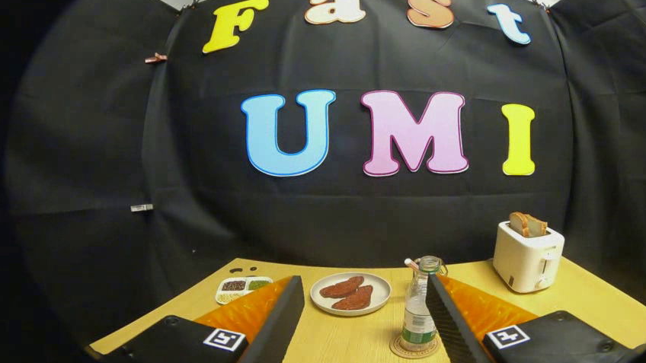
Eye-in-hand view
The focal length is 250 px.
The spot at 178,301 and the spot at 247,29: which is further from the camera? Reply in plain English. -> Comparing how far the spot at 178,301 and the spot at 247,29 are from the camera, the farther is the spot at 247,29.
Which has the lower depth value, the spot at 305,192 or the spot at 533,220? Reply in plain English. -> Out of the spot at 305,192 and the spot at 533,220, closest to the camera is the spot at 533,220.
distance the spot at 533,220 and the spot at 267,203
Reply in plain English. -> The Euclidean distance from the spot at 533,220 to the spot at 267,203 measures 31 inches.
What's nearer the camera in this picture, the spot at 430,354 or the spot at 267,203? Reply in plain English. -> In the depth comparison of the spot at 430,354 and the spot at 267,203, the closer one is the spot at 430,354.
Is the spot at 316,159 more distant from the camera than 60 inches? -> no
